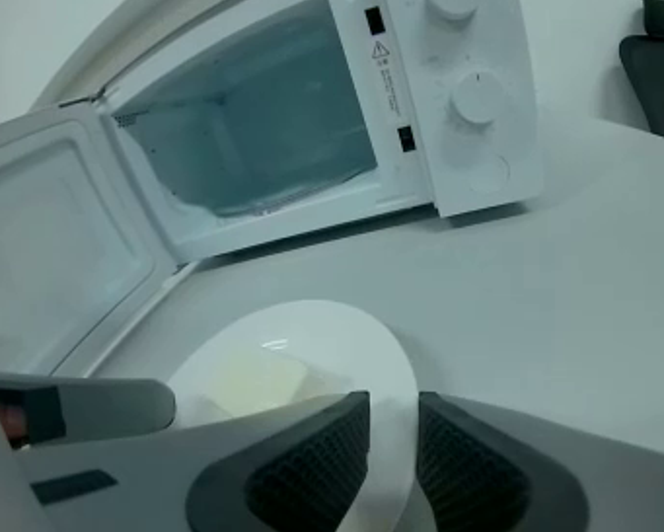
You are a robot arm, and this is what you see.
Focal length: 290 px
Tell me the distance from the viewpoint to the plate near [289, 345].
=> 15.9 centimetres.
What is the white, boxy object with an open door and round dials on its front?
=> It is a microwave oven.
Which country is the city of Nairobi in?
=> Nairobi is in Kenya.
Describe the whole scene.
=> A white microwave stands open on a pale surface, with a white plate in front of it holding a pale, squarish item. The dark-padded jaws of a gripper reach in from the bottom of the view, and part of a black object shows at the upper right.
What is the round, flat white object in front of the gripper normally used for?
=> It is a plate, normally used for holding or serving food.
